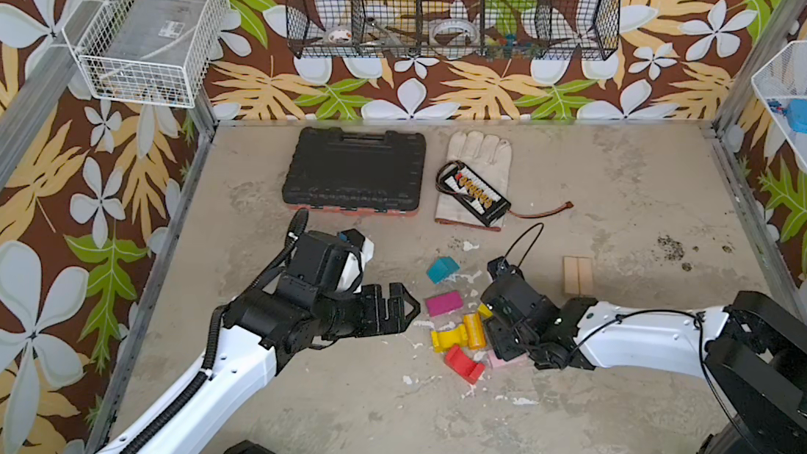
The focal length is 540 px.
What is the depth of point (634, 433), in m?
0.824
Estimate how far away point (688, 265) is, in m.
1.003
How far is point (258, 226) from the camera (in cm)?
105.4
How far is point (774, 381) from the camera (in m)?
0.461
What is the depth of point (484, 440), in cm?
81.5
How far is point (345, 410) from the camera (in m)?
0.844
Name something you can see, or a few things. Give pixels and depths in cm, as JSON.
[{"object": "yellow cylinder wood block", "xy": [440, 339], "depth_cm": 89.0}, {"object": "black plastic tool case", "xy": [336, 170], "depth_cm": 109.1}, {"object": "white work glove", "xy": [489, 157], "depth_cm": 115.1}, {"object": "red arch wood block", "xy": [455, 358], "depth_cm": 87.3}, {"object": "magenta wood block", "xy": [450, 301], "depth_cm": 95.3}]
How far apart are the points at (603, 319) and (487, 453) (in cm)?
33.3
